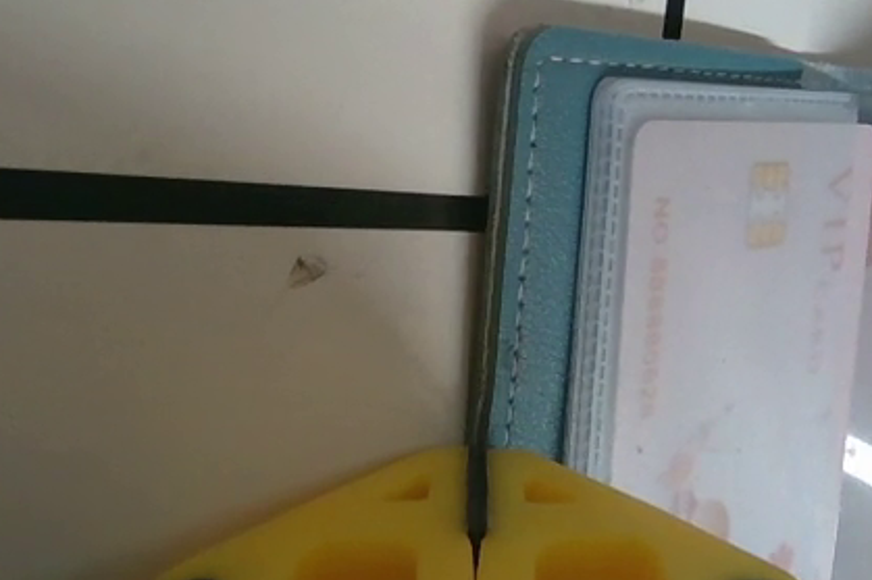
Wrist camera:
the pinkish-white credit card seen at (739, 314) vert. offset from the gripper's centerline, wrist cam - Up by 12 millimeters.
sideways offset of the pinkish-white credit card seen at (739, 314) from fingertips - Right by 33 millimeters.
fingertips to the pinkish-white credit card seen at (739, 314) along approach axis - 18 millimeters.
